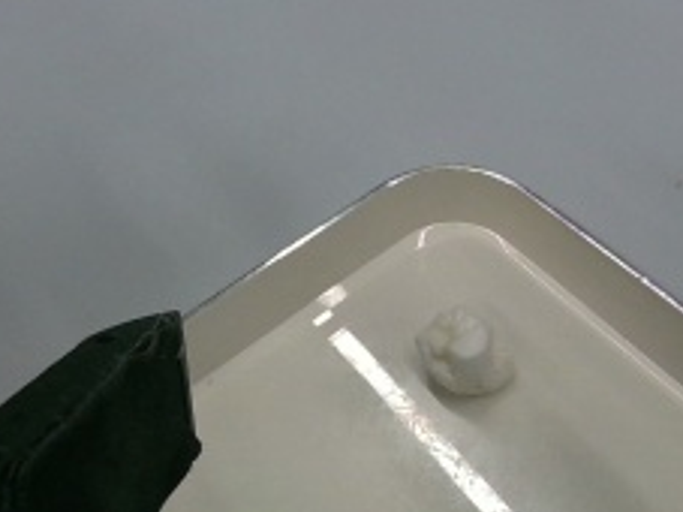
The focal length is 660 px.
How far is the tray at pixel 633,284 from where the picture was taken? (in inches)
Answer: 6.2 in
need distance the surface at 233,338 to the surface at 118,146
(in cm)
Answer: 11.1 cm
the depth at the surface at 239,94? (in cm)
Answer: 26.6 cm
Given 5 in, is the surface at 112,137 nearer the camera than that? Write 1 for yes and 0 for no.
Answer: 0
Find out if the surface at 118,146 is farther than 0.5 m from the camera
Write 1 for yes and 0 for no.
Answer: 0
